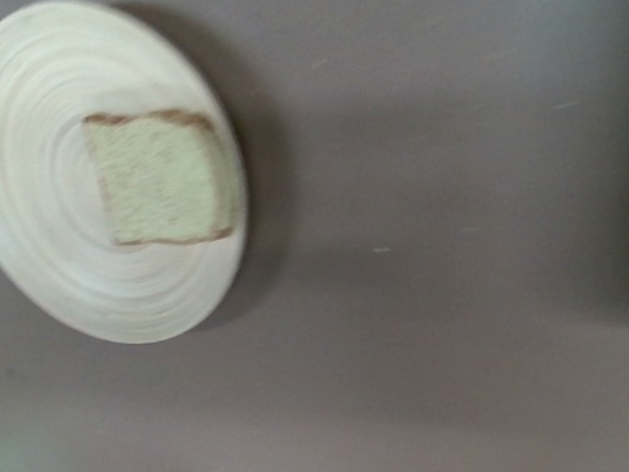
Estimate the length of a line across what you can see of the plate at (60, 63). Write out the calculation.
Real size ~ 30.2 cm
Opposite edges: (20, 10), (181, 332)
Apparent size = sqrt((181 - 20)**2 + (332 - 10)**2) = 360 px
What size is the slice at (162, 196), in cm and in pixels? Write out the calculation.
Real size ~ 11.0 cm
Opposite edges: (149, 114), (171, 244)
Apparent size = sqrt((171 - 149)**2 + (244 - 114)**2) = 132 px
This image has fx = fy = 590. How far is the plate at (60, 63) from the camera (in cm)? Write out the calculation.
Distance = focal length * real size / apparent size = 590 * 30.2 / 360 = 49.5 cm
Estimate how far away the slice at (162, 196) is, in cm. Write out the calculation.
Distance = focal length * real size / apparent size = 590 * 11.0 / 132 = 49.2 cm
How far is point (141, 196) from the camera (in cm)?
52.3
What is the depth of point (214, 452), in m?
0.669
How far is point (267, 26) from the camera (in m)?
0.458
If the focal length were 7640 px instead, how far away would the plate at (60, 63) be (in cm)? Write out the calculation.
Distance = focal length * real size / apparent size = 7640 * 30.2 / 360 = 640.9 cm
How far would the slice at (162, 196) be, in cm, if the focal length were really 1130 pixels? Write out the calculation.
Distance = focal length * real size / apparent size = 1130 * 11.0 / 132 = 94.2 cm
